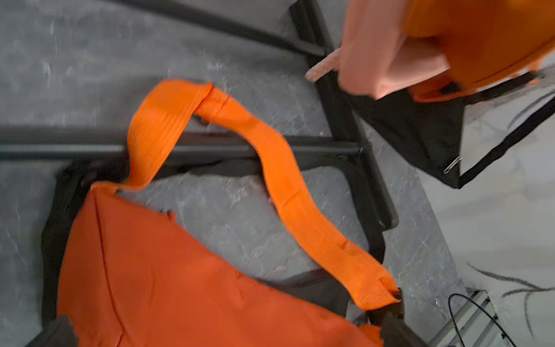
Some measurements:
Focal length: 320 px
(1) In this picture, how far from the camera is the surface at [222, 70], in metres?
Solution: Approximately 0.378 metres
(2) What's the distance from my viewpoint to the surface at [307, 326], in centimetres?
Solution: Approximately 31.6 centimetres
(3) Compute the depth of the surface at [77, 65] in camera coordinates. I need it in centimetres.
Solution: Approximately 24.9 centimetres
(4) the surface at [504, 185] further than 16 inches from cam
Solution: Yes
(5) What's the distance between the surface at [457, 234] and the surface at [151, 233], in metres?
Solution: Approximately 0.682 metres
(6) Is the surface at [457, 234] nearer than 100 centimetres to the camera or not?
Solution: Yes
